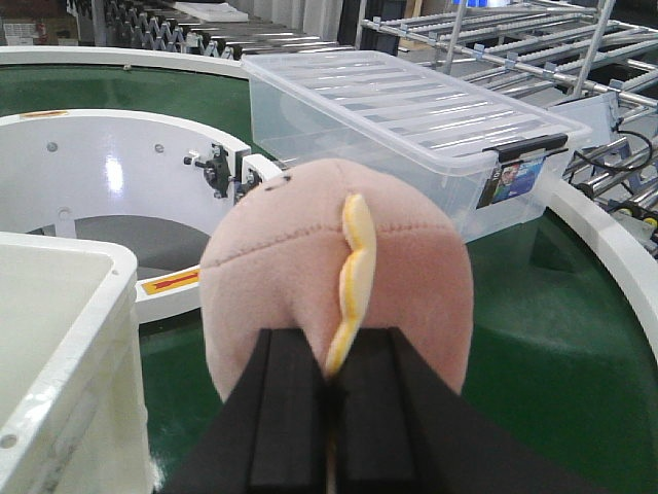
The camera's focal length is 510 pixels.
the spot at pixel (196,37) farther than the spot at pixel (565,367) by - 155.2 cm
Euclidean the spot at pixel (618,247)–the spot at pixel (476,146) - 28.3 cm
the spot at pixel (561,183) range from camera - 99.2 cm
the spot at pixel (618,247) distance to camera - 79.5 cm
